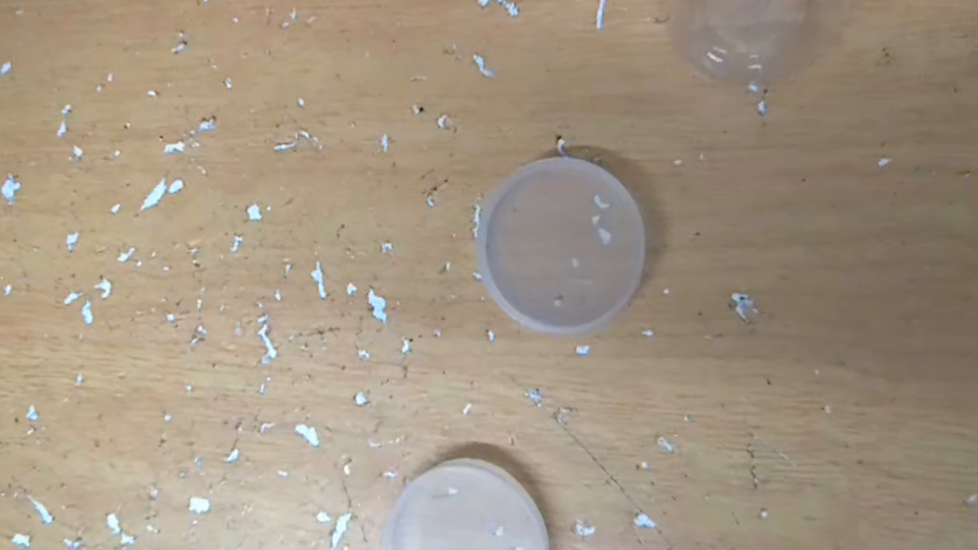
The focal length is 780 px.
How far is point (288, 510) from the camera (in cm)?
28.1
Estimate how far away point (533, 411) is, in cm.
26.2
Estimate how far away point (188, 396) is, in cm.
30.0
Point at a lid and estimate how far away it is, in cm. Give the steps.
Position in the image: (556, 234)
Edges: (477, 245), (644, 245)
Size in the image = 644 − 477 = 167 px
Physical size ≈ 5.5 cm
Depth = focal length × physical size / size in the image = 780 × 5.5 / 167 = 25.7 cm
